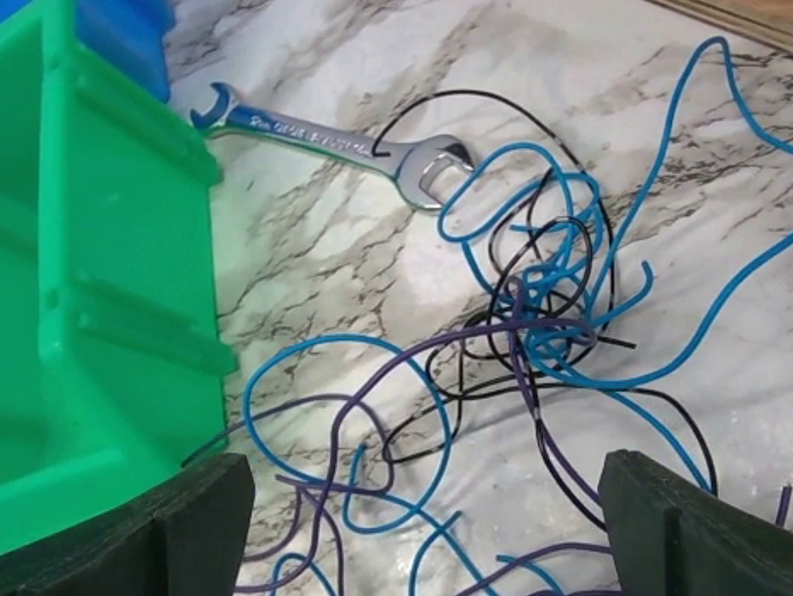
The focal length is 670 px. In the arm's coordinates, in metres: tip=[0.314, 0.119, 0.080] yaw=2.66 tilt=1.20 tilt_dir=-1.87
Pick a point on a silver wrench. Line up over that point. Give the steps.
Silver wrench: pixel (410, 164)
Where the gripper would land: (520, 500)
Gap right in the picture ≈ -0.034 m
Gap up in the picture ≈ 0.123 m
Picture right, in the arm's axes = (cos(yaw), sin(yaw)) = (cos(2.66), sin(2.66)) = (-0.886, 0.463)
Picture up, in the arm's axes = (-sin(yaw), cos(yaw)) = (-0.463, -0.886)
Move = gap right · picture right + gap up · picture up = -0.034 · (-0.886, 0.463) + 0.123 · (-0.463, -0.886) = (-0.027, -0.125) m
Target = tip + move = (0.314, 0.119) + (-0.027, -0.125) = (0.287, -0.006) m
Distance to move = √((-0.027)² + (-0.125)²) = 0.128 m
Already lined up (within 0.02 m)? 0.128 ≥ 0.02, so no
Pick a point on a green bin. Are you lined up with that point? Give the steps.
Green bin: pixel (67, 360)
Where the gripper would land: (520, 500)
Gap right in the picture ≈ -0.108 m
Gap up in the picture ≈ 0.037 m
Picture right, in the arm's axes = (cos(yaw), sin(yaw)) = (cos(2.66), sin(2.66)) = (-0.886, 0.463)
Picture up, in the arm's axes = (-sin(yaw), cos(yaw)) = (-0.463, -0.886)
Move = gap right · picture right + gap up · picture up = -0.108 · (-0.886, 0.463) + 0.037 · (-0.463, -0.886) = (0.079, -0.083) m
Target = tip + move = (0.314, 0.119) + (0.079, -0.083) = (0.393, 0.036) m
Distance to move = √(0.079² + (-0.083)²) = 0.115 m
Lined up (within 0.02 m)? 0.115 ≥ 0.02, so no
